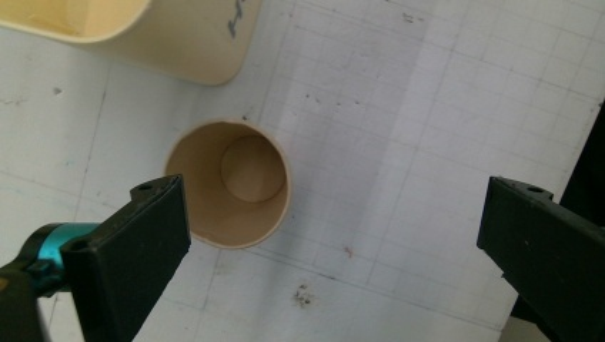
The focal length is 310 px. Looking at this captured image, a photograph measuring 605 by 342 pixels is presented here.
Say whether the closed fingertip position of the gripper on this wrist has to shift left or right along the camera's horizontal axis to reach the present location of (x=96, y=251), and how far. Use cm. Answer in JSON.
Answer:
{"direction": "left", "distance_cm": 4.7}

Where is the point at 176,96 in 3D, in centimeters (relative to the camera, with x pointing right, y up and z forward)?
(-10.1, 6.0, 24.6)

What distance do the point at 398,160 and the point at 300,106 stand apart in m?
0.089

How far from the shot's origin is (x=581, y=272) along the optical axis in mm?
51

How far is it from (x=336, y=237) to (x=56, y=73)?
0.262 m

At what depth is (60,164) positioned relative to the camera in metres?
0.255

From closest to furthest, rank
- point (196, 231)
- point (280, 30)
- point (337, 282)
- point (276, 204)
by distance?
point (196, 231)
point (276, 204)
point (280, 30)
point (337, 282)

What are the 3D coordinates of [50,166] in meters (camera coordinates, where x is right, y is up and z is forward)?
(-0.210, 0.004, 0.256)

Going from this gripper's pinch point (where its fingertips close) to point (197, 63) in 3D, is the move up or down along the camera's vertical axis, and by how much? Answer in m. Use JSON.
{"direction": "up", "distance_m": 0.068}

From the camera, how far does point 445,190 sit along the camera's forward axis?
0.248 meters

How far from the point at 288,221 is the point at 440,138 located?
5.41 inches

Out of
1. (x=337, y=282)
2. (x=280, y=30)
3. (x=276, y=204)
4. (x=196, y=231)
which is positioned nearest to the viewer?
(x=196, y=231)

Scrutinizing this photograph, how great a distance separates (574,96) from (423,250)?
16.7 cm

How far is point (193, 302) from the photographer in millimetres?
264

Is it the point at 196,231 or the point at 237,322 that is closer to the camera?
the point at 196,231

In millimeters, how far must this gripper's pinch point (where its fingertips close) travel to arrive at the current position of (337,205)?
141

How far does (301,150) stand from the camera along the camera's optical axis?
247mm

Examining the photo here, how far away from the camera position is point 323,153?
24.7 cm

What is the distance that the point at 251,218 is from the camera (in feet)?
0.705

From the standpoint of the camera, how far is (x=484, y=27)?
9.19 inches

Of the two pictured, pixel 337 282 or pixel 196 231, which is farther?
pixel 337 282

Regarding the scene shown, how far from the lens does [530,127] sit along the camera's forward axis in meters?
0.241

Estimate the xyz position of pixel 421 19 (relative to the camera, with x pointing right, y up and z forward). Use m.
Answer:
(0.090, 0.116, 0.234)

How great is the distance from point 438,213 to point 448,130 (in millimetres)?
67

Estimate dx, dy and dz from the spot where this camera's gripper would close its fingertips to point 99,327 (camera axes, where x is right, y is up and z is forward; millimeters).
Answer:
(-48, -22, -55)

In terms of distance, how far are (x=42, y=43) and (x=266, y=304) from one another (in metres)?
0.279
